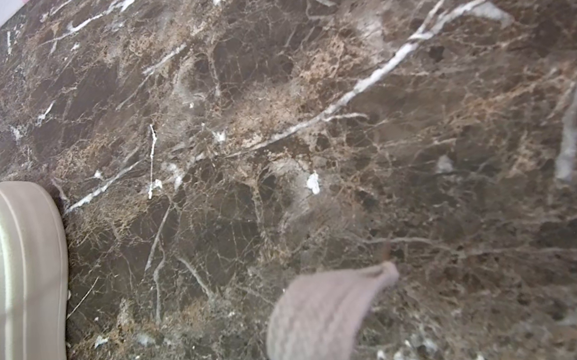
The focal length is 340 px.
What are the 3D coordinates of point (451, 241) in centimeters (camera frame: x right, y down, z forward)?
(7.5, 2.6, 15.4)

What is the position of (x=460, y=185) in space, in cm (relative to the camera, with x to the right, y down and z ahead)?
(8.1, 0.2, 15.6)

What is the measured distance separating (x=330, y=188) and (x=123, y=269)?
0.16 metres

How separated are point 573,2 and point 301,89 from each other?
137 millimetres

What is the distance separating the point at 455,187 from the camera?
6.19 inches

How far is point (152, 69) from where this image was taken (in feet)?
0.89

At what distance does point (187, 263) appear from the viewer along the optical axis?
0.22 metres

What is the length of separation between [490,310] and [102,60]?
0.34 metres

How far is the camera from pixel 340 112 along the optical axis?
19.0 cm

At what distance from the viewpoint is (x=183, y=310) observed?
0.22m

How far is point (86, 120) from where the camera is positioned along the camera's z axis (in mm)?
301

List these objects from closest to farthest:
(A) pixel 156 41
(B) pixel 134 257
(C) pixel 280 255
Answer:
(C) pixel 280 255
(B) pixel 134 257
(A) pixel 156 41

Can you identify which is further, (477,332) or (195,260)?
(195,260)

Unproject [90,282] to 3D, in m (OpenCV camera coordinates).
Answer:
(-0.150, 0.072, 0.259)

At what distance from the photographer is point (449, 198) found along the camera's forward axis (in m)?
0.16

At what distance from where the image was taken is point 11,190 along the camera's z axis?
27.0cm

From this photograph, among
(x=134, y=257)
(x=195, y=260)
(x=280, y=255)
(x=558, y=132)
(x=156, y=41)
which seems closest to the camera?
(x=558, y=132)

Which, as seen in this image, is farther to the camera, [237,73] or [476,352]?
[237,73]

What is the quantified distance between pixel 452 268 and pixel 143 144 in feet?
0.74

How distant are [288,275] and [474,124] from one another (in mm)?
120

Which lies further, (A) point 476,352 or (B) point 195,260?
(B) point 195,260

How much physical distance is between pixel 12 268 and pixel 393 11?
0.30m

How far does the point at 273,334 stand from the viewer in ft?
0.28
